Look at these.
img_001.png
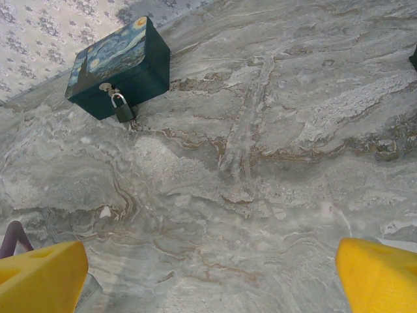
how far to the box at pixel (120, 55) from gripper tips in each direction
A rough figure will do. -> Left 15 centimeters, up 4 centimeters and forward 39 centimeters
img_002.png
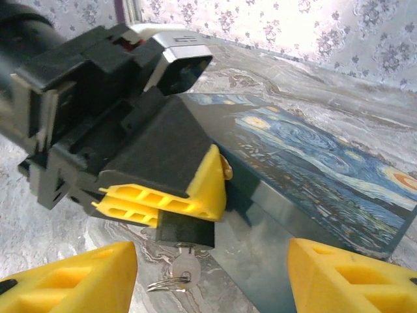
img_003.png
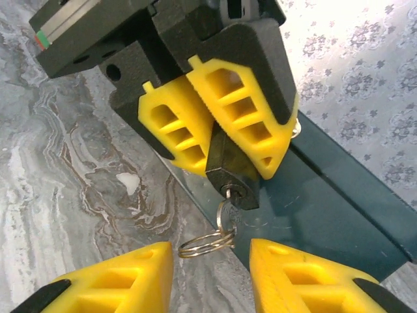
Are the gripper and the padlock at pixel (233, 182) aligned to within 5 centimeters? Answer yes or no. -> Yes
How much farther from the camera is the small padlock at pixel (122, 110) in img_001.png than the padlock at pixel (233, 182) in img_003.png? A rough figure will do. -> 34 centimeters
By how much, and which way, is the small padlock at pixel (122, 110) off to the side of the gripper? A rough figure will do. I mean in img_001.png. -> Left 15 centimeters
